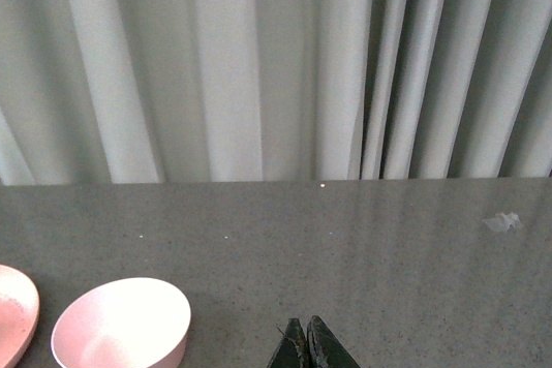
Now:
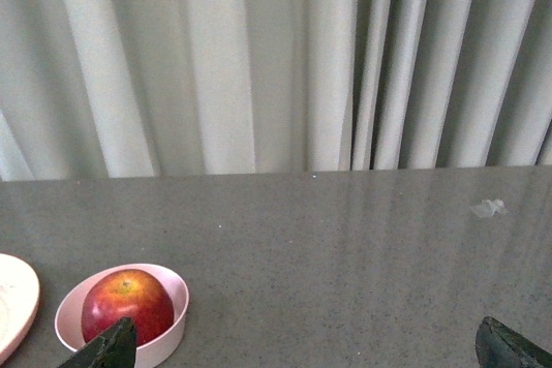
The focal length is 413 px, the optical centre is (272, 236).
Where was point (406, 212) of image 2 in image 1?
[418, 224]
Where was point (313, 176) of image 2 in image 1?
[321, 185]
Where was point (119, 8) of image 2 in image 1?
[125, 10]
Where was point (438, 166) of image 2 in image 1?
[450, 176]
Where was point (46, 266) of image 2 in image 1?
[46, 277]
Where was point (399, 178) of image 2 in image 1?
[410, 188]
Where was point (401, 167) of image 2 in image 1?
[412, 177]
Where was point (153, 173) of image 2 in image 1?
[157, 179]
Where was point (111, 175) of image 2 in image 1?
[114, 180]
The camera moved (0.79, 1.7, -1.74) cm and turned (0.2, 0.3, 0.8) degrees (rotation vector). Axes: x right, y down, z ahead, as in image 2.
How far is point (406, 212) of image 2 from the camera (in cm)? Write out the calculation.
In image 1: (418, 224)
Lens distortion: small
With the camera's turn undone = (418, 224) rotated by (-0.2, -0.3, -0.8) degrees = (415, 223)
Disparity in y = 223 - 212 = 11 px
Pixels from centre = 223 - 236 = -13 px
Depth = (focal length * move down - pixels from centre * move ahead) / disparity = (413 * 1.7 - (-13) * (-1.74)) / 11 = (702.1 - 22.62) / 11 = 679.48 / 11 = 61.8 cm
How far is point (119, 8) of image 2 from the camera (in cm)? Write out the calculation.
In image 1: (125, 10)
Lens distortion: small
With the camera's turn undone = (125, 10) rotated by (-0.2, -0.3, -0.8) degrees = (120, 14)
Disparity in y = 14 - 8 = 6 px, too small to triangulate
Estimated depth ~ 57.7 cm
